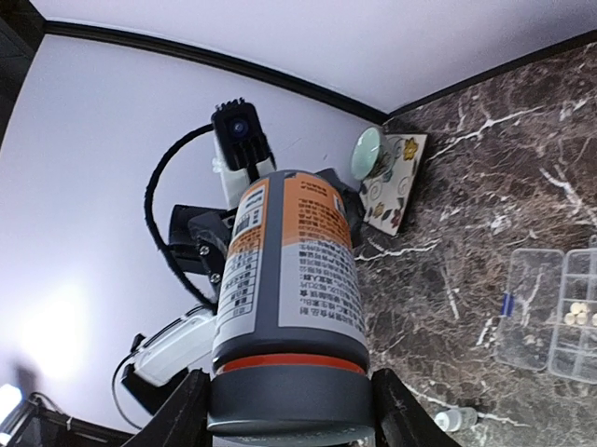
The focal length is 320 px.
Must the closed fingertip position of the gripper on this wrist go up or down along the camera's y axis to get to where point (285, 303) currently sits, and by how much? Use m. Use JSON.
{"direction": "up", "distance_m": 0.029}

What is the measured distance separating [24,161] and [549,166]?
3.300 feet

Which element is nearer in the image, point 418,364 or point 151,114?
point 418,364

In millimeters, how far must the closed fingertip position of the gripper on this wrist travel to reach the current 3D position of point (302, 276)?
36

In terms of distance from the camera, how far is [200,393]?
7.9 cm

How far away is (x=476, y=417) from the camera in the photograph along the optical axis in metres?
0.296

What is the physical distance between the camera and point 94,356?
652 millimetres

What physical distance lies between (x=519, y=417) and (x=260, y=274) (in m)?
0.360

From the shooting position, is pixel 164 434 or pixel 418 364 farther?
pixel 418 364

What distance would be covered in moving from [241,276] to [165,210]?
2.103 ft

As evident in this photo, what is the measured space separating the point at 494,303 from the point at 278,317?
37.0 centimetres

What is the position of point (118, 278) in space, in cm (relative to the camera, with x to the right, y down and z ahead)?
(-39.6, 12.7, 66.4)

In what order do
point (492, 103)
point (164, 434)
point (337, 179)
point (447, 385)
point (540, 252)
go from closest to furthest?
point (164, 434), point (337, 179), point (540, 252), point (447, 385), point (492, 103)

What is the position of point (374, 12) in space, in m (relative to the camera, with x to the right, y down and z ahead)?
(0.133, -0.332, 0.414)

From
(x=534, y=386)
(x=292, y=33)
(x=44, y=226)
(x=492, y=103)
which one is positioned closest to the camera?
(x=534, y=386)

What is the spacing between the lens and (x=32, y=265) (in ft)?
1.972

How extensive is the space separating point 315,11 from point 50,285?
0.818 m

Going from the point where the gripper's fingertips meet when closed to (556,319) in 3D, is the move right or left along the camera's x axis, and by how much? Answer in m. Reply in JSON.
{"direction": "right", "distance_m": 0.283}

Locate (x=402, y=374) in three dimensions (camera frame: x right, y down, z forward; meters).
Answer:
(0.184, 0.246, 0.461)

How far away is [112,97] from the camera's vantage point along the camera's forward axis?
63.4cm

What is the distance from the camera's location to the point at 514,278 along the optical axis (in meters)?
0.318

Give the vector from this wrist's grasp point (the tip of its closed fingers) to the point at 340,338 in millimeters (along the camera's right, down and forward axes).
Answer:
(14, -19, -7)

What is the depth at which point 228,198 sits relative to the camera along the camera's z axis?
26.5 cm

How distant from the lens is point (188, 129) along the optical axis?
68.8cm

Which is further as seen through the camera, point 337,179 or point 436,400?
point 436,400

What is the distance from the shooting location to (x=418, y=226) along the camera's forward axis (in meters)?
0.537

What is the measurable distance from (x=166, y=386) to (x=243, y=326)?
0.418 metres
